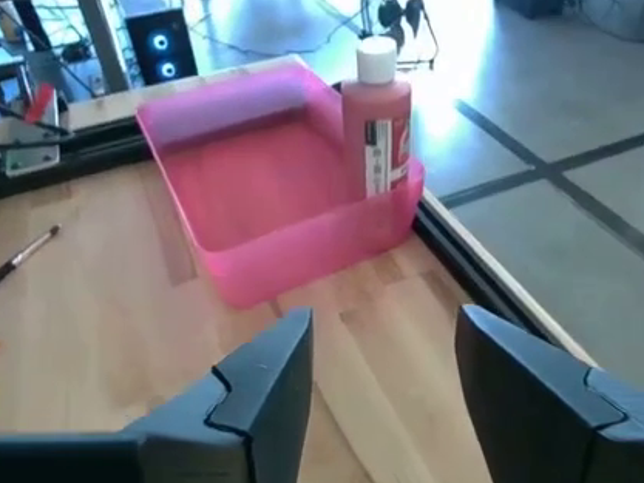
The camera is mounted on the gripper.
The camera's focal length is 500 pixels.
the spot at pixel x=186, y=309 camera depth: 0.39 m
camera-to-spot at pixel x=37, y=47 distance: 2.64 m
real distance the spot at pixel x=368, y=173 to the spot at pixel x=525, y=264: 1.32 m
